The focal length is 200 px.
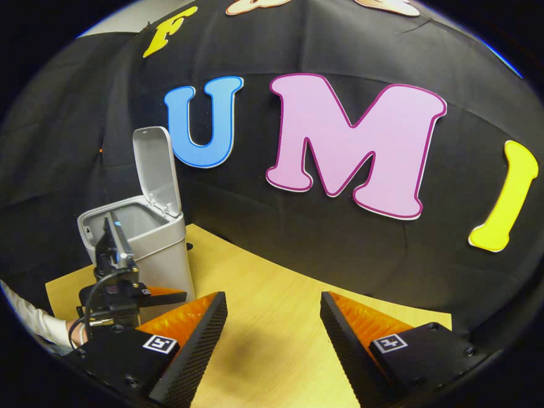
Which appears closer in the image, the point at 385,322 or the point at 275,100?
the point at 385,322

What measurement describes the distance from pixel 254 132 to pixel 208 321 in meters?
0.48

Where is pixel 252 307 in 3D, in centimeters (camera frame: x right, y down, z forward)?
(-5.4, 32.5, 47.5)

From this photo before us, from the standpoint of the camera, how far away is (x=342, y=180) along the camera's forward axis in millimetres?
422

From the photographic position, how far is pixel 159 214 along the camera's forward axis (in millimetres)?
396

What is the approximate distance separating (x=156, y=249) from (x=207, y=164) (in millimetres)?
349

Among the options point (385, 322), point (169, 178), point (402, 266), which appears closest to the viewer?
point (385, 322)

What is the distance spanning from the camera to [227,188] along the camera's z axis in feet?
2.00

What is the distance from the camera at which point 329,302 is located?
0.391 ft

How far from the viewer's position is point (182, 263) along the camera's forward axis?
39.7cm

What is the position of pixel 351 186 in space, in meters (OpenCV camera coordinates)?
(0.178, -0.046, 0.417)

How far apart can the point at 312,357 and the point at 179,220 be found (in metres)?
0.47

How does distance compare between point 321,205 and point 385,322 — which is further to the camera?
point 321,205

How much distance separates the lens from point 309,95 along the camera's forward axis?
1.217ft

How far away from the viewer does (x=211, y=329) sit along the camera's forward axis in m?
0.09

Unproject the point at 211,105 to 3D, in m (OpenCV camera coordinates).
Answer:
(-0.171, -0.325, 0.486)

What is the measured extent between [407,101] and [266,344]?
2.242ft

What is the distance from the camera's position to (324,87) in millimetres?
349

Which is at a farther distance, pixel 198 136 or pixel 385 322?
pixel 198 136

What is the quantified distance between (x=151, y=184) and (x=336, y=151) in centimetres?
43.5

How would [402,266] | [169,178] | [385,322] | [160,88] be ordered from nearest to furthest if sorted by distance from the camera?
[385,322] < [169,178] < [402,266] < [160,88]

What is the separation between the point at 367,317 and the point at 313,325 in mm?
441

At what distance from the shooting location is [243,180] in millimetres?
567
